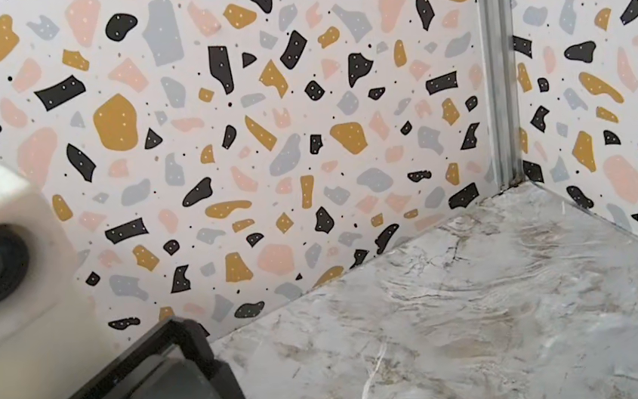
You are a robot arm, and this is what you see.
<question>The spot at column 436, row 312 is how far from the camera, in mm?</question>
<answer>Approximately 645 millimetres</answer>
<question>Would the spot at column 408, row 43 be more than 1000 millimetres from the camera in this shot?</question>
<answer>Nope</answer>
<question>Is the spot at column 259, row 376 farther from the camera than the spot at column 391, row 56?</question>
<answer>Nope</answer>
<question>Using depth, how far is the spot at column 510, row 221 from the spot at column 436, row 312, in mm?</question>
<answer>Approximately 200 millimetres</answer>
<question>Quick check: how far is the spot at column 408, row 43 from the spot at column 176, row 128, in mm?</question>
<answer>Approximately 347 millimetres</answer>
